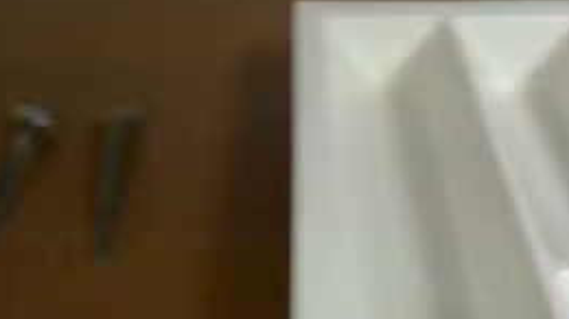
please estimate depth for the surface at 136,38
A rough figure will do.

approx. 20 in

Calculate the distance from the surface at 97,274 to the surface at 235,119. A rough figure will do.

approx. 5 in

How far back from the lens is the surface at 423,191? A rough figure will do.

approx. 15 in

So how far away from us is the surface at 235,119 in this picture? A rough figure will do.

approx. 17 in

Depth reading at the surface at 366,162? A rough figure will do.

approx. 16 in

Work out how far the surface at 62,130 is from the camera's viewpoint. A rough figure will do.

approx. 17 in

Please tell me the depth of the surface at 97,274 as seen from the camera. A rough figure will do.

approx. 13 in

